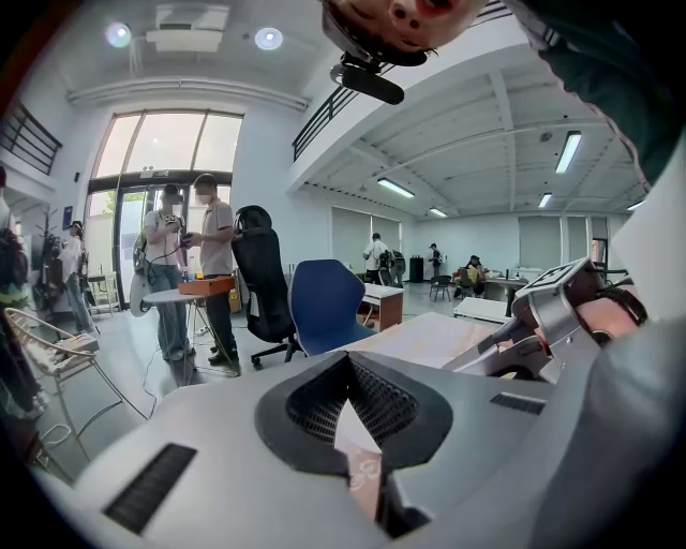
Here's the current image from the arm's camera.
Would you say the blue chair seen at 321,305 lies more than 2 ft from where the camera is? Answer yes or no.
Yes

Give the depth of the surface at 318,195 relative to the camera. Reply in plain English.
The distance between the lens and the surface at 318,195 is 12.1 ft.

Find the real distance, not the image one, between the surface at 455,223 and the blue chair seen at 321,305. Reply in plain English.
As the crow flies, the surface at 455,223 to the blue chair seen at 321,305 is 19.3 ft.

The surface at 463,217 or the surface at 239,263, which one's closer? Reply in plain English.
In the depth comparison of the surface at 239,263 and the surface at 463,217, the closer one is the surface at 239,263.

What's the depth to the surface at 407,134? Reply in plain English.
The surface at 407,134 sits 5.8 ft from the camera.

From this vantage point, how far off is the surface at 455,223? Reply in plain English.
In this image, the depth of the surface at 455,223 is roughly 15.8 ft.

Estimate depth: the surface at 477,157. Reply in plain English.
The surface at 477,157 has a depth from the camera of 6.4 ft.

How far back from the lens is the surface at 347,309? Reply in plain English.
Relative to the camera, the surface at 347,309 sits at a depth of 2.9 ft.

